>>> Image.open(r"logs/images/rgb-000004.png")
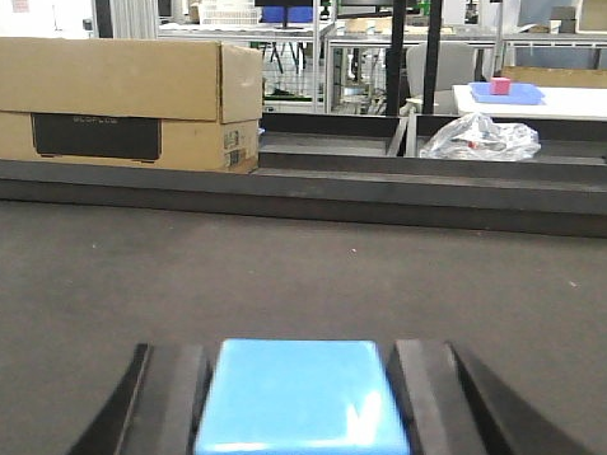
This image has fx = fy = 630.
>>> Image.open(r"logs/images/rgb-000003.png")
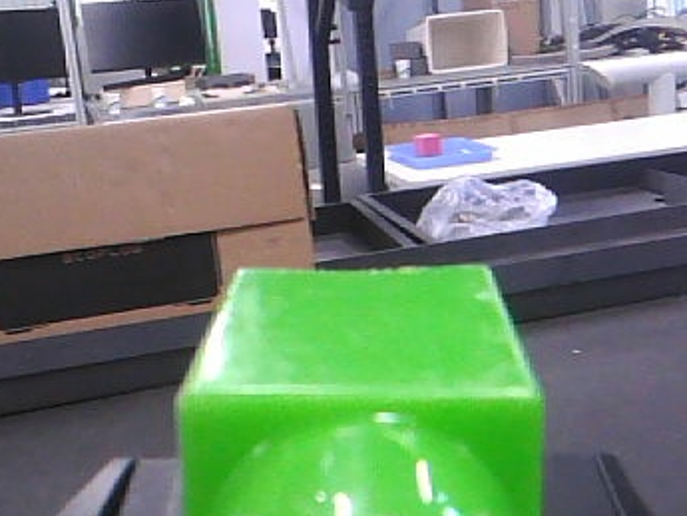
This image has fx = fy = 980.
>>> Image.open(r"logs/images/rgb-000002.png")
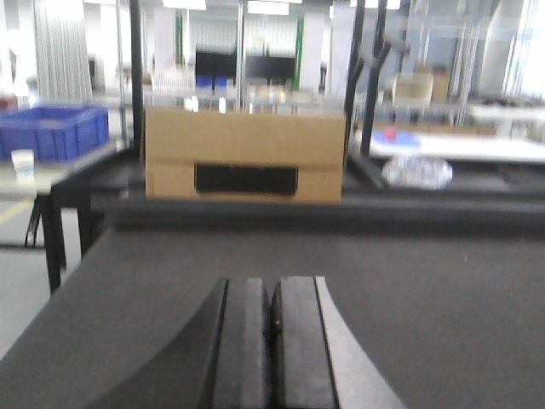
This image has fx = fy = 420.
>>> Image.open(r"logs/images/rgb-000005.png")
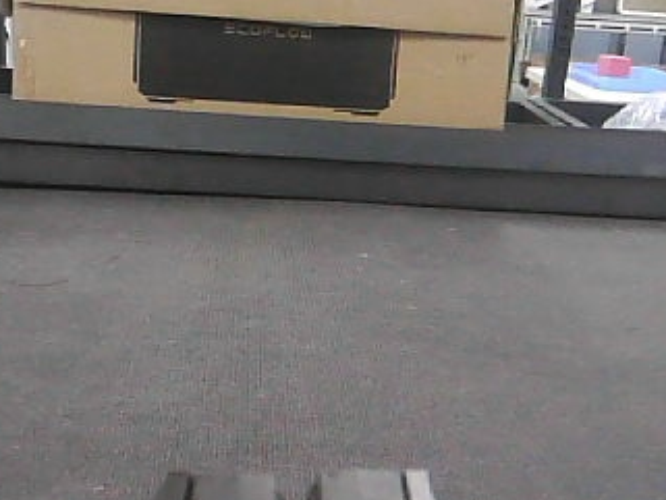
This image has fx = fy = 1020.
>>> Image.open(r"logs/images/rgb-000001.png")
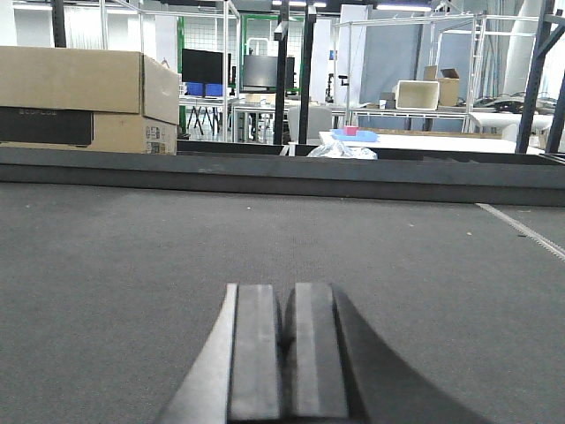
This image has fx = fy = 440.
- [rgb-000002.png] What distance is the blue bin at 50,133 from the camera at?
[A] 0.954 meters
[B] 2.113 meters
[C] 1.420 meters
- C
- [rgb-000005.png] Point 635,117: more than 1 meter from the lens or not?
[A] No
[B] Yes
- B
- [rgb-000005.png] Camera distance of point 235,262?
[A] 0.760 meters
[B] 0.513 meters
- A
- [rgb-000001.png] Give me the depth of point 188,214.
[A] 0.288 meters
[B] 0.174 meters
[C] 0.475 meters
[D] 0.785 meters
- D
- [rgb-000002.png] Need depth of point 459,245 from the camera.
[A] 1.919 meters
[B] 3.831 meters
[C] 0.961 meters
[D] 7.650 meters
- C
